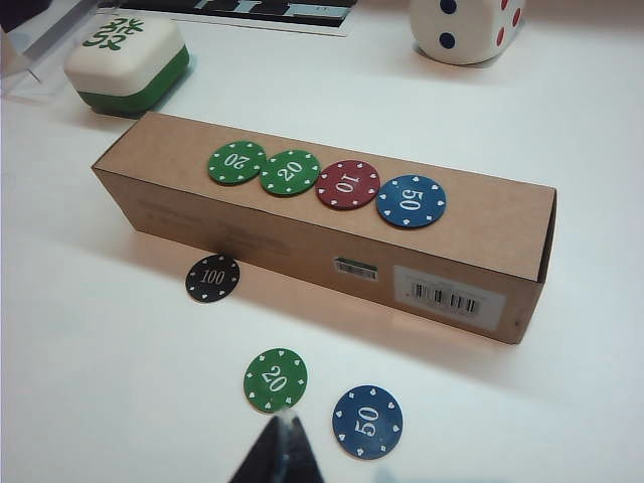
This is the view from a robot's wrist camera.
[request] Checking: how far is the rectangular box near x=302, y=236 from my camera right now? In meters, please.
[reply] ~0.27 meters.
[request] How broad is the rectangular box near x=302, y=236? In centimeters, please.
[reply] ~9 centimeters.
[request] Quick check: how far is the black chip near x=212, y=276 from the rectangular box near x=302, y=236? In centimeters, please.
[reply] ~9 centimeters.
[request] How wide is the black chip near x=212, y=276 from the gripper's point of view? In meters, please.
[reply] ~0.04 meters.
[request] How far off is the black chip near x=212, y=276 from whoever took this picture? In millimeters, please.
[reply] ~325 millimeters.
